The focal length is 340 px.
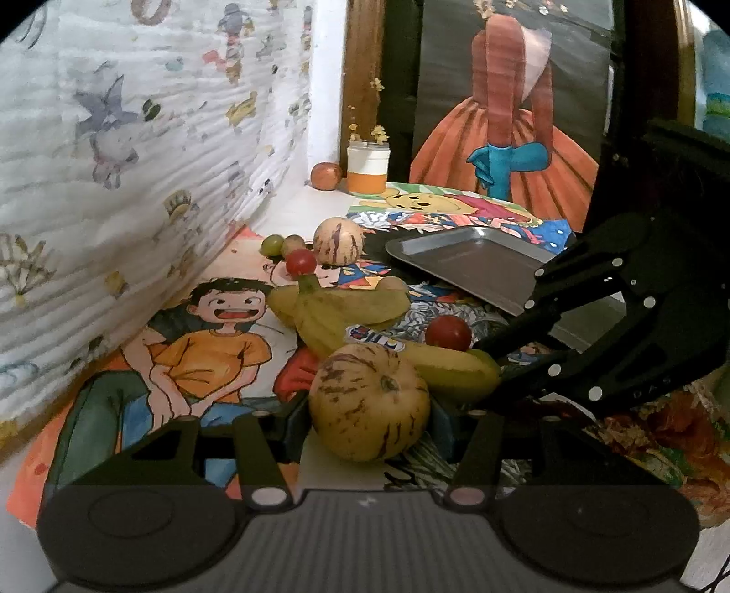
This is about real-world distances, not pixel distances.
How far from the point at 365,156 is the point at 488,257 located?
1.096 ft

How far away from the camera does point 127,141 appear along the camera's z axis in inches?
5.45

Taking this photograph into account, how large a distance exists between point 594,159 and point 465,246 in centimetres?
80.2

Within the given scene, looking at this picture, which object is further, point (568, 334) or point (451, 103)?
point (451, 103)

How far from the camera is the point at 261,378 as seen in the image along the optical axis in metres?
0.195

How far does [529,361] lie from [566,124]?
93.4cm

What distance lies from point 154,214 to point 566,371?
0.253m

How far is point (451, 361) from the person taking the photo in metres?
0.169

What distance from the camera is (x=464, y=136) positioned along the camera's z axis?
0.823 metres

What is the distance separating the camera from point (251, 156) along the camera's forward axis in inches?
12.69

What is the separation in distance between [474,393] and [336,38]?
0.745 m

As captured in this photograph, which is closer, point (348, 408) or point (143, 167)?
point (348, 408)

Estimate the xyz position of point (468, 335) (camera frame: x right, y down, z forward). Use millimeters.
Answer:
(66, 12, 215)

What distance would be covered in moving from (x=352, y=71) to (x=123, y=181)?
2.053 ft

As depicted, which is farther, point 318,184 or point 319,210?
point 318,184

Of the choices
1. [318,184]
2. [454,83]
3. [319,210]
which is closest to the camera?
[319,210]

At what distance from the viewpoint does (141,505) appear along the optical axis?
0.046m

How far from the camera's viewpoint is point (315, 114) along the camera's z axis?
2.077 ft

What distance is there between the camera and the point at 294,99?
0.407 m

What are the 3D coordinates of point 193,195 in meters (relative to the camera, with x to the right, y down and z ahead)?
(-0.134, -0.093, 0.224)

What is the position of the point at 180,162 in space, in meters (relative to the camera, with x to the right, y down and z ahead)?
(-0.134, -0.110, 0.197)

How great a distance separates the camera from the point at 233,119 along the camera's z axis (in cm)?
25.8

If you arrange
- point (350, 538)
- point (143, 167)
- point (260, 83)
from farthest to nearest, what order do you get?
1. point (260, 83)
2. point (143, 167)
3. point (350, 538)
